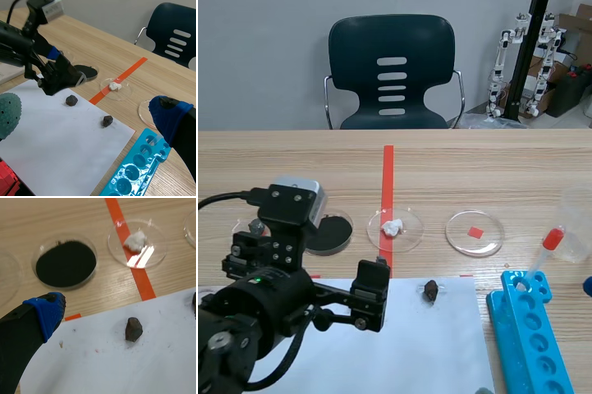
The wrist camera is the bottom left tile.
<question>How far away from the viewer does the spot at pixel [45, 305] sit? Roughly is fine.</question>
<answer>0.10 m.</answer>
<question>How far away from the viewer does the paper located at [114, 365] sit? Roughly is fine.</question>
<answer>0.18 m.</answer>
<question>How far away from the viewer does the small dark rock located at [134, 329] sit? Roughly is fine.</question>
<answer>0.18 m.</answer>
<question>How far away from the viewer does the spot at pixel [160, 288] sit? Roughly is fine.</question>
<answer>0.22 m.</answer>
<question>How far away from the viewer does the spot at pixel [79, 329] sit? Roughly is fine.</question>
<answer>0.20 m.</answer>
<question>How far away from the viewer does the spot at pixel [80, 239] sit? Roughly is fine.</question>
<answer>0.25 m.</answer>
